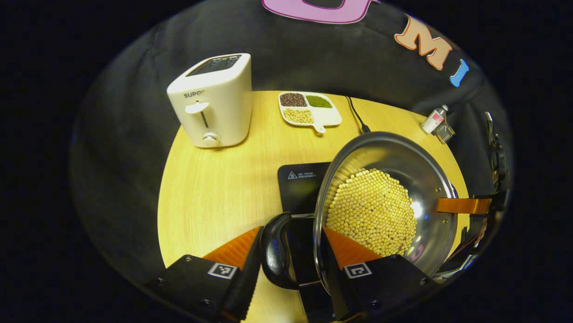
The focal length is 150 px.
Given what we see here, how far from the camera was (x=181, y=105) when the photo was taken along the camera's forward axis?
0.410 ft

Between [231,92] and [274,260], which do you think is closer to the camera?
[274,260]

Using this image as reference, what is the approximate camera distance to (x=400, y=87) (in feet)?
1.040

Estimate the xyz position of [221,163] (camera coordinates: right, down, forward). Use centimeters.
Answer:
(-8.7, 0.3, 18.7)

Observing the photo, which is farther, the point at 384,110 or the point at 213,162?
the point at 384,110

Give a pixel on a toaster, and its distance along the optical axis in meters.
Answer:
[213,101], 0.130 meters

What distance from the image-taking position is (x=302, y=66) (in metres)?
0.280

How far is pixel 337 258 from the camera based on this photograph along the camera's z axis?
0.241 feet

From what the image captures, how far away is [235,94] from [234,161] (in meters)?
0.097

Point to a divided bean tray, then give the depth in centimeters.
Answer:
(309,108), 25.0 centimeters

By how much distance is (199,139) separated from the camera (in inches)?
6.98

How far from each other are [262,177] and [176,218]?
134 millimetres

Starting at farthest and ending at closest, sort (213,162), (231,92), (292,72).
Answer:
(292,72)
(213,162)
(231,92)

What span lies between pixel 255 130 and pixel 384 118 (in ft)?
1.062

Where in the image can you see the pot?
(389,202)

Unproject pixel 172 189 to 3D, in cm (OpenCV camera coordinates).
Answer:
(-15.8, 4.2, 16.0)

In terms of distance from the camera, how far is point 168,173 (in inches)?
6.73

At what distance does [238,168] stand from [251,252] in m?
0.123

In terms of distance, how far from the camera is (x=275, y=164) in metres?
0.194

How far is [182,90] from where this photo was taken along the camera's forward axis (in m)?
0.110
